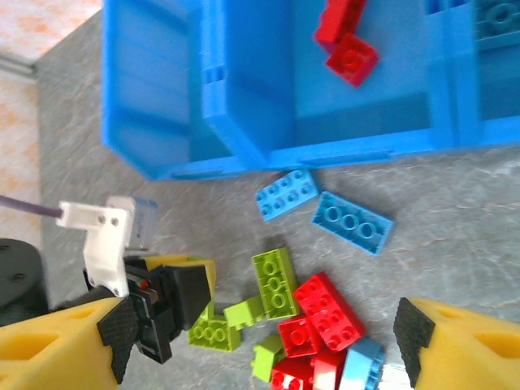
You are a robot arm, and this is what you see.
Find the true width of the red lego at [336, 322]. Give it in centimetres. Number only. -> 3.6
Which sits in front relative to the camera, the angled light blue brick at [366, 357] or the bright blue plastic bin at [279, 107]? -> angled light blue brick
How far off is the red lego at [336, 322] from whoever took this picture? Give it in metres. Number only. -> 0.274
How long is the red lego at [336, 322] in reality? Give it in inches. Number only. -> 2.5
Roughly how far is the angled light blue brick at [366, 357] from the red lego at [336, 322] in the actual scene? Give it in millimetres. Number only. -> 35
